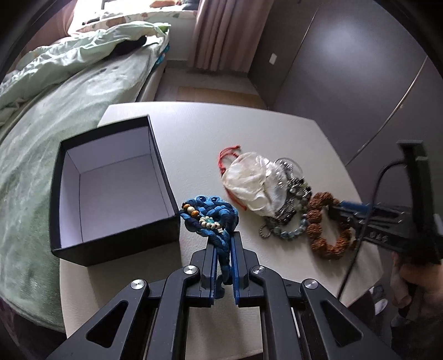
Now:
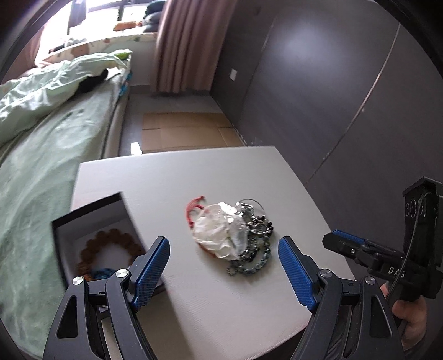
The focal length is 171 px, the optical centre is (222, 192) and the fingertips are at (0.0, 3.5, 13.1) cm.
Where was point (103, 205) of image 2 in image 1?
[127, 129]
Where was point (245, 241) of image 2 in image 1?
[284, 197]
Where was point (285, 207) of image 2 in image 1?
[325, 177]
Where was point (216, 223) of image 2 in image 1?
[252, 172]
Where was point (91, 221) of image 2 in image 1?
[109, 153]
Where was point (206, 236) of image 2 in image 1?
[238, 183]
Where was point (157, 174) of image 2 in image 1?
[190, 121]
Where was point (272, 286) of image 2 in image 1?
[310, 259]
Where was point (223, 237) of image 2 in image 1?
[258, 188]
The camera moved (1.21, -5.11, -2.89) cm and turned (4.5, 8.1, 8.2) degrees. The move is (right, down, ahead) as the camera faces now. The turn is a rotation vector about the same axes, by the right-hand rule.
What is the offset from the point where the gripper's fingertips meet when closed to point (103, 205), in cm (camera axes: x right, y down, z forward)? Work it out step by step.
In image 1: (127, 129)
Lens distortion: too large to triangulate
Depth ~ 16.1 cm
Right of the camera ~ -13.7 cm
Down from the camera ~ 1.5 cm
From the fingertips = (right, down, depth) - fingertips = (-13.7, 1.5, 16.1) - (0.0, 3.5, 13.1) = (-13.7, -2.0, 3.0) cm
Would the fingertips close on that exact spot? no
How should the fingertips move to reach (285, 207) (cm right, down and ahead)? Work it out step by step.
In image 1: (325, 177)
Lens distortion: too large to triangulate
Depth ~ 29.4 cm
Right of the camera ~ 11.4 cm
Down from the camera ~ 2.6 cm
From the fingertips = (right, down, depth) - fingertips = (11.4, 2.6, 29.4) - (0.0, 3.5, 13.1) = (11.4, -0.9, 16.3) cm
Would the fingertips close on that exact spot? no
